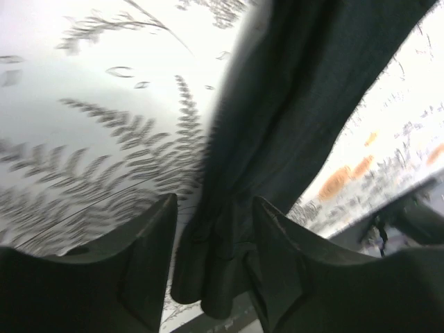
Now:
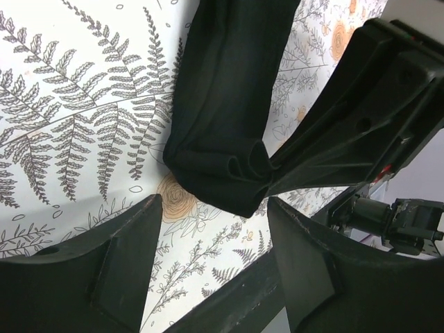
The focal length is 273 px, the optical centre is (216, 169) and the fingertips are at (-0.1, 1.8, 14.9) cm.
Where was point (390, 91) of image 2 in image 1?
out of view
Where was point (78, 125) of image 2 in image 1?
[92, 214]
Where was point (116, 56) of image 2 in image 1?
[136, 141]
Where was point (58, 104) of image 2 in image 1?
[68, 203]
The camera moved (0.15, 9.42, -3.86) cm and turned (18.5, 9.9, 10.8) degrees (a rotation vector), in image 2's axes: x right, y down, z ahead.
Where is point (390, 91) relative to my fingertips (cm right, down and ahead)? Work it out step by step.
Match in image 1: out of view, so can't triangulate
Estimated depth ≈ 15.2 cm
Right of the camera ≈ 9.9 cm
Down from the camera ≈ -4.4 cm
From the fingertips = (right, down, depth) - fingertips = (9.9, -4.4, 15.2) - (-0.1, 1.8, 14.9) = (10.0, -6.2, 0.3) cm
Would the fingertips close on that exact spot? no
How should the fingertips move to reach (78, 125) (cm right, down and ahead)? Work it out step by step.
Match in image 1: (92, 214)
Lens distortion: small
Corrected for the turn = (92, 214) rotated by (-18.5, -9.9, -10.8) degrees = (30, 359)
Parallax in y = 359 - 125 = 234 px
Pixels from centre = 359 - 169 = 190 px
Depth = (focal length · move down - pixels from centre · move ahead) / parallax = (273 · 9.42 - 190 · (-3.86)) / 234 = (2571.66 - (-733.4)) / 234 = 3305.06 / 234 = 14.1 cm
Right of the camera = (x - centre x) · depth / focal length = (78 - 216) · 14.1 / 273 = -7.1 cm
Down from the camera = (y - centre y) · depth / focal length = (125 - 169) · 14.1 / 273 = -2.3 cm
From the fingertips = (right, down, depth) - fingertips = (-7.1, -2.3, 14.1) - (-0.1, 1.8, 14.9) = (-7.0, -4.1, -0.8) cm
Would the fingertips close on that exact spot? no
